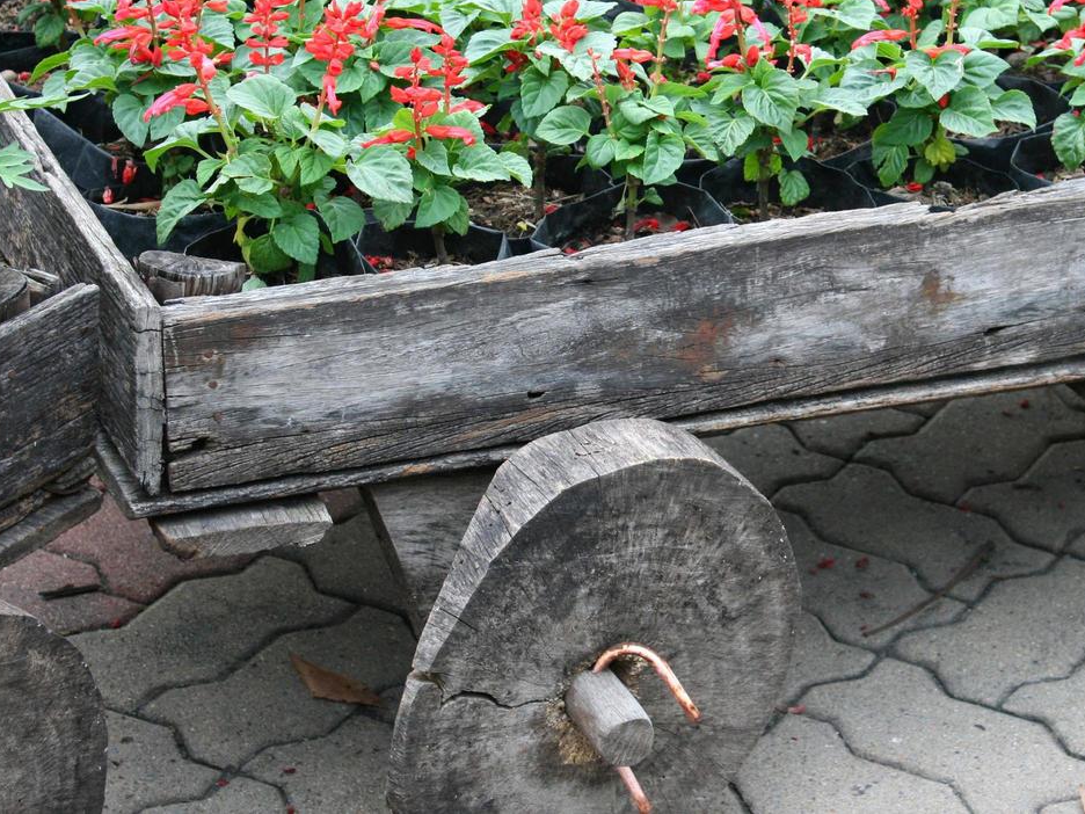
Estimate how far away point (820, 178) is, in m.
2.711
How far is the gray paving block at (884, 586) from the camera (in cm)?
301.4
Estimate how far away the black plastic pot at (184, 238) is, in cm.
242.6
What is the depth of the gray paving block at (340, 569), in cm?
304.1
